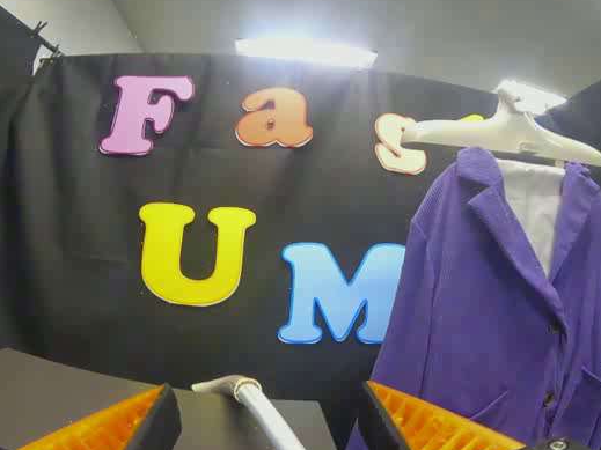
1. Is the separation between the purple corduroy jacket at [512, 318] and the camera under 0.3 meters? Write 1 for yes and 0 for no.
0
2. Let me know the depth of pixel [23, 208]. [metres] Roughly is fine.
around 0.84 meters
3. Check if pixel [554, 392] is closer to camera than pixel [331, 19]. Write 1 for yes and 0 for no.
1
